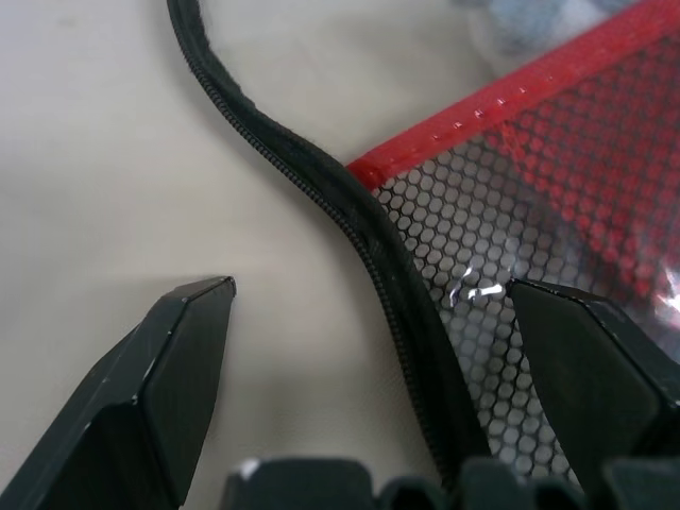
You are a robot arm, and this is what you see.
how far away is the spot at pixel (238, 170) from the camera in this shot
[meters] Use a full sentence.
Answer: The distance from the camera to the spot at pixel (238, 170) is 0.12 m.
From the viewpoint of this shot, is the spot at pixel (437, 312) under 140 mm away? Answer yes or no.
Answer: yes
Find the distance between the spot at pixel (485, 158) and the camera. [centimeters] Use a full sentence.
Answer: The distance from the camera to the spot at pixel (485, 158) is 11 cm.
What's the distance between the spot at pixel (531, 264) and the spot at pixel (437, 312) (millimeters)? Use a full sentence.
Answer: The 3D distance between the spot at pixel (531, 264) and the spot at pixel (437, 312) comes to 27 mm.
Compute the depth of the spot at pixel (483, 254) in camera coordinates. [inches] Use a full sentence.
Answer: The range from the camera to the spot at pixel (483, 254) is 4 in.
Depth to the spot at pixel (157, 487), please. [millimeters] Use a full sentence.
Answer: Along the camera's viewing axis, the spot at pixel (157, 487) is 64 mm out.
